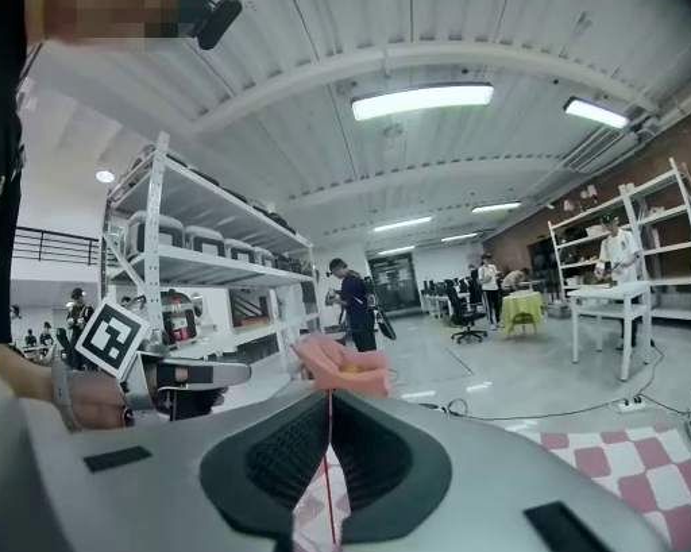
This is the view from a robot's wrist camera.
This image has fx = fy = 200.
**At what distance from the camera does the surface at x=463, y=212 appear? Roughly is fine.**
Approximately 4.7m.

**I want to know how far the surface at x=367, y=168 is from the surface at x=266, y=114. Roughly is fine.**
I get 1.7m.

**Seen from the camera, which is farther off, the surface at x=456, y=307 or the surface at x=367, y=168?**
The surface at x=456, y=307 is more distant.

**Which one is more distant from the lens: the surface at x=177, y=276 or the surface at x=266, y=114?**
I'd go with the surface at x=266, y=114.

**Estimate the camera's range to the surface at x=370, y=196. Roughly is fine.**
Approximately 3.7m.

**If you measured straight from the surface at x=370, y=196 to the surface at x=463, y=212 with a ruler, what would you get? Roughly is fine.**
~2.7m

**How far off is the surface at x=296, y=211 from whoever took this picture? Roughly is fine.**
Close to 3.6m.

